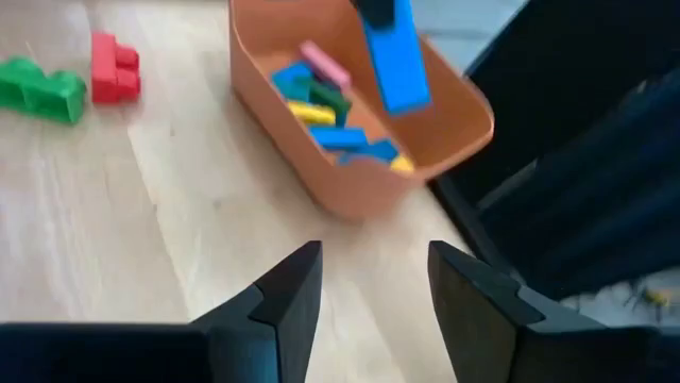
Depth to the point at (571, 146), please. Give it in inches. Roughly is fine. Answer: 44 in
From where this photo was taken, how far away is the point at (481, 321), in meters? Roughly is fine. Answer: 0.07 m
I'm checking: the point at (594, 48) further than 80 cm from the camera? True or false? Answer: True
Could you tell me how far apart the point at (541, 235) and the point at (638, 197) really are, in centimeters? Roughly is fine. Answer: 36 cm
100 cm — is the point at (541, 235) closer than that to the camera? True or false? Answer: False
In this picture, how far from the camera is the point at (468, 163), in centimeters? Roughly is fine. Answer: 151 cm
